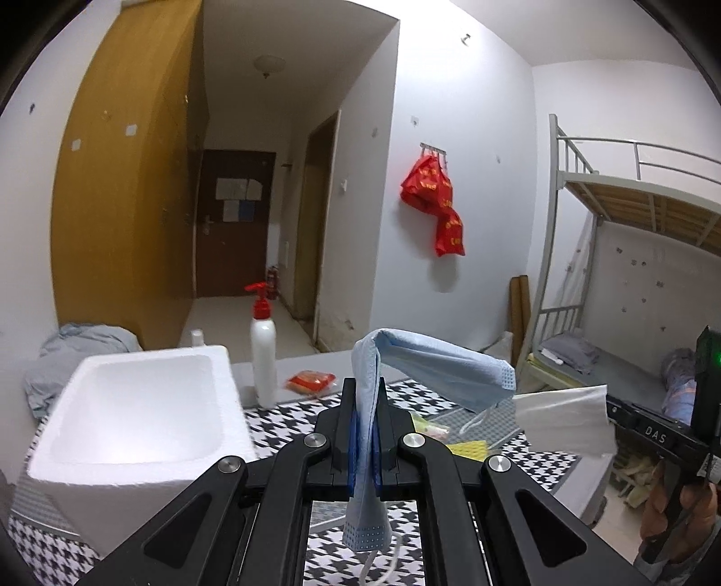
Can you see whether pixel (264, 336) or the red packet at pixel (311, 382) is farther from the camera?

the red packet at pixel (311, 382)

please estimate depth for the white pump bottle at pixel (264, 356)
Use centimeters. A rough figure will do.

approx. 39 cm

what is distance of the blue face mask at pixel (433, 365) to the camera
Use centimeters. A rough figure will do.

approx. 11 cm

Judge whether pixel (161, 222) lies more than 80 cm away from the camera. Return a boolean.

true

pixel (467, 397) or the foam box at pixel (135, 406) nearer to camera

pixel (467, 397)

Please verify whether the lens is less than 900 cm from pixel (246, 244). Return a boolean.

true

